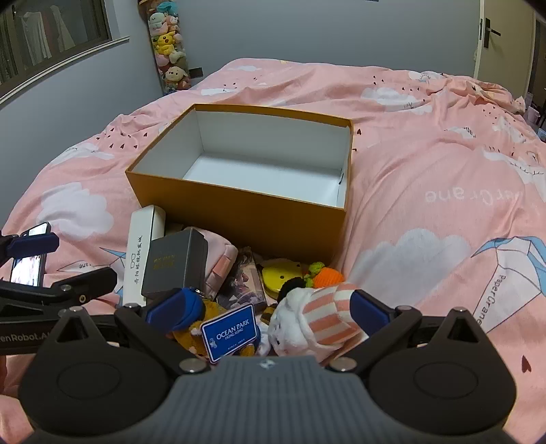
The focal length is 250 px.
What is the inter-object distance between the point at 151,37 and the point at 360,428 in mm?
2415

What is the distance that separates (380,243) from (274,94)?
1.907 ft

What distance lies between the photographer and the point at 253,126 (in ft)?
1.462

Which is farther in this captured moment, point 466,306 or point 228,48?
point 228,48

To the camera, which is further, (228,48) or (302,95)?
(228,48)

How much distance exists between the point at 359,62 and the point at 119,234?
2051 mm

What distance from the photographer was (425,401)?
0.039m

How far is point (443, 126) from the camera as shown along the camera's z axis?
566 mm

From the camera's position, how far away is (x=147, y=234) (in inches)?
12.50

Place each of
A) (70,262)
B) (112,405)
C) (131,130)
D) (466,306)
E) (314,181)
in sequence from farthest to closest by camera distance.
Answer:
(131,130), (314,181), (70,262), (466,306), (112,405)

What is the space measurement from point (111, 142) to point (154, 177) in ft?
1.474

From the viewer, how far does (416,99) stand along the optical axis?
0.656 metres

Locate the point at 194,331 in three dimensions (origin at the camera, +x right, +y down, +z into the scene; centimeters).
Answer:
(-6.3, 8.5, 19.8)

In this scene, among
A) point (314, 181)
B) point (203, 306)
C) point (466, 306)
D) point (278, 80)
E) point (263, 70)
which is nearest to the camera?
point (466, 306)

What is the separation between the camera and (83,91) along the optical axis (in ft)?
3.659

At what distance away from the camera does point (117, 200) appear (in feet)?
1.165

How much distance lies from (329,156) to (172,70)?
1.986 meters

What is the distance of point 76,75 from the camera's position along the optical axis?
1.017m

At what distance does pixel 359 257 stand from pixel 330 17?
2003mm

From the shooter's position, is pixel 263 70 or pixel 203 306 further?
pixel 263 70

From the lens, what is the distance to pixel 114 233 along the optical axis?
0.327 meters

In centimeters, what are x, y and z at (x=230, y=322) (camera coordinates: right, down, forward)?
(-3.4, 8.1, 21.3)

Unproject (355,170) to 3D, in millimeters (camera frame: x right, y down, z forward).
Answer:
(141, -98, 394)
